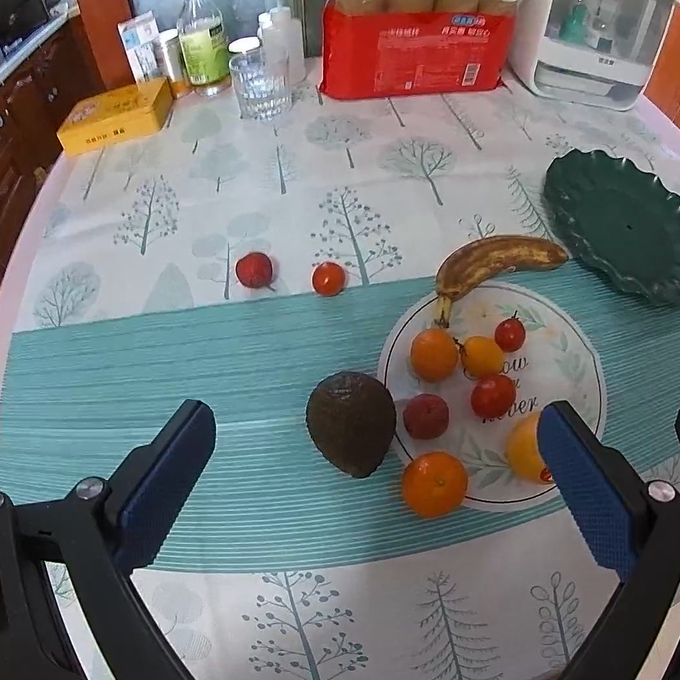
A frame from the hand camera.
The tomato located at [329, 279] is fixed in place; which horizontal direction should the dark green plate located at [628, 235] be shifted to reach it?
left
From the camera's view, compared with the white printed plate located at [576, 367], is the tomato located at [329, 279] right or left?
left
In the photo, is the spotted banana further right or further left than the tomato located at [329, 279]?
right
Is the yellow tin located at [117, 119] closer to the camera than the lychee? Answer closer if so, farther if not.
farther
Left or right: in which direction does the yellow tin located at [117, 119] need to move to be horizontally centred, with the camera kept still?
right
